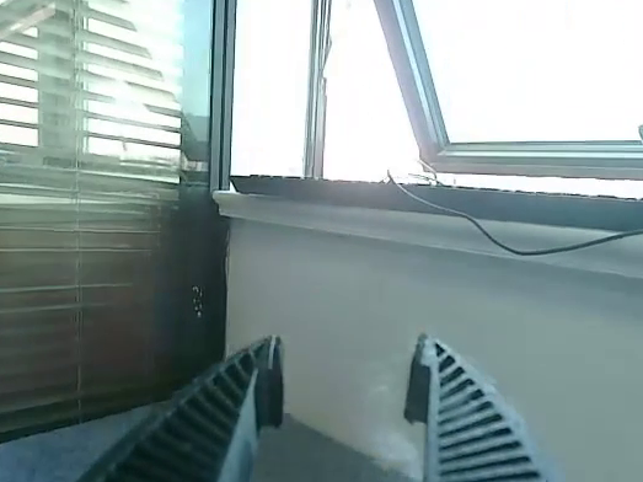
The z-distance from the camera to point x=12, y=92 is 0.60 m.
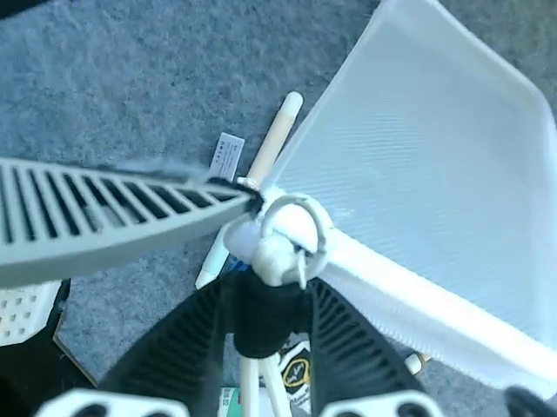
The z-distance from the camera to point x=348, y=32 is 0.26 m.
